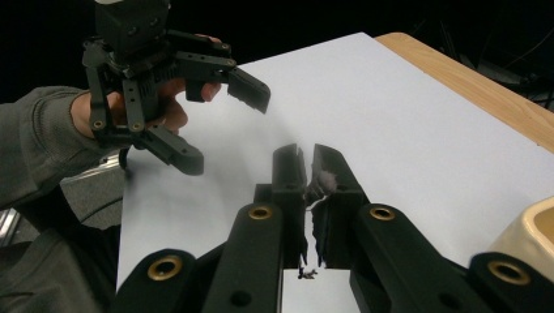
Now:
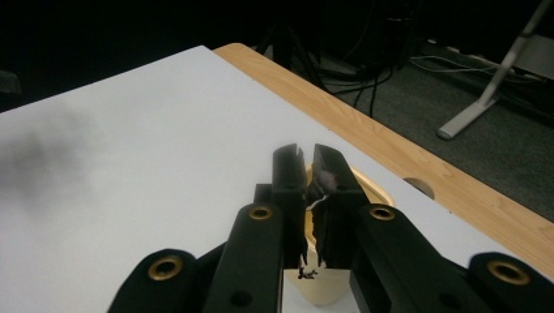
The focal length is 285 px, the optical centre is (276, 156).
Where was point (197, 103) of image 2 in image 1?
[359, 91]
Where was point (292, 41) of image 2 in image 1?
[441, 39]
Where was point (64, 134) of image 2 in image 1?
[230, 105]
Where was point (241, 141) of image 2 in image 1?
[412, 140]
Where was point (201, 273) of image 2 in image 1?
on the gripper
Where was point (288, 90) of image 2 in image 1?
[466, 90]
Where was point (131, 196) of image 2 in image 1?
hidden
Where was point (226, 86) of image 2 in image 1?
[392, 77]
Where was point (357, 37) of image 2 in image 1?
[536, 38]
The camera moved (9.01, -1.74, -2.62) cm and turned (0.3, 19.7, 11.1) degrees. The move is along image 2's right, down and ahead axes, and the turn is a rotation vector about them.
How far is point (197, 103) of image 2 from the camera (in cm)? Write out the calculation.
Same point in image 1: (359, 91)
Lens distortion: small
With the camera's turn undone = (359, 91) rotated by (-0.3, -19.7, -11.1) degrees = (246, 90)
Parallax in x = 246 − 197 = 49 px
Pixels from centre = 246 − 276 = -30 px
Depth = (focal length × move right − pixels from centre × move ahead) / parallax = (285 × 9.01 − (-30) × (-2.62)) / 49 = (2567.85 − 78.6) / 49 = 2489.25 / 49 = 50.8 cm
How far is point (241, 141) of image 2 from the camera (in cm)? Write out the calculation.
Same point in image 1: (412, 140)
Lens distortion: small
With the camera's turn undone = (412, 140) rotated by (-0.3, -19.7, -11.1) degrees = (301, 128)
Parallax in x = 301 − 241 = 60 px
Pixels from centre = 301 − 276 = 25 px
Depth = (focal length × move right − pixels from centre × move ahead) / parallax = (285 × 9.01 − 25 × (-2.62)) / 60 = (2567.85 − (-65.5)) / 60 = 2633.35 / 60 = 43.9 cm
